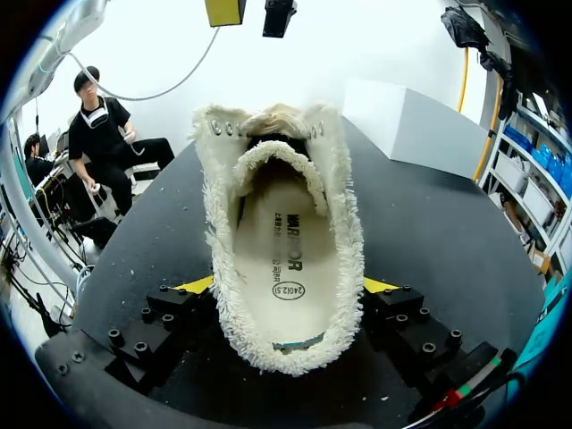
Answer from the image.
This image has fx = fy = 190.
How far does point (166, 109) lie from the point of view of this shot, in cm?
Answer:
120.1 centimetres
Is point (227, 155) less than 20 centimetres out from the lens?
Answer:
yep
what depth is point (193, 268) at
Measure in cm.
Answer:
12.5 centimetres
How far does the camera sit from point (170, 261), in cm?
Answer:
12.7 centimetres
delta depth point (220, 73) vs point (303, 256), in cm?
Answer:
97.3 centimetres
